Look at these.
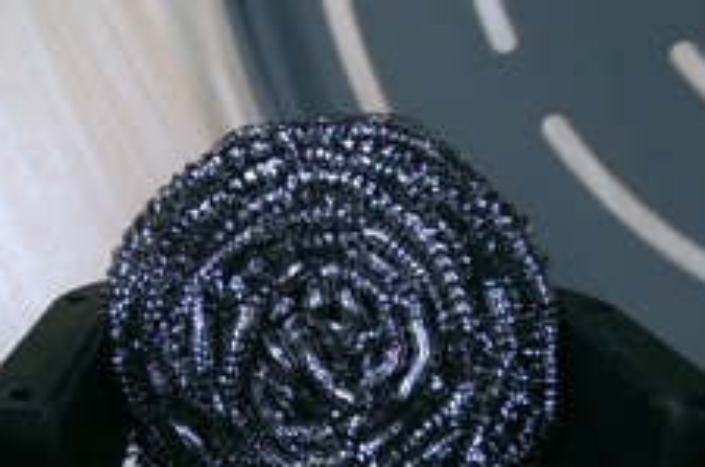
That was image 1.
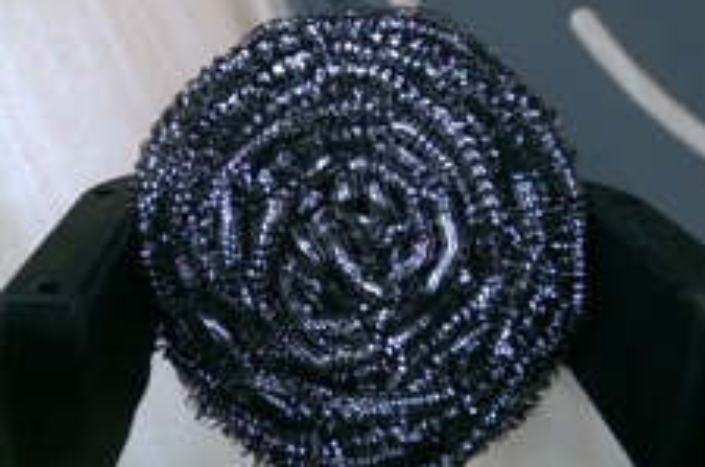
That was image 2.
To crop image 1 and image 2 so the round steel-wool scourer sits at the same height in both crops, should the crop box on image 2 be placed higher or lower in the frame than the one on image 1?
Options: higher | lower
higher
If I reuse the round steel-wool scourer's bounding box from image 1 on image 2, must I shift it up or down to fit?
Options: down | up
up
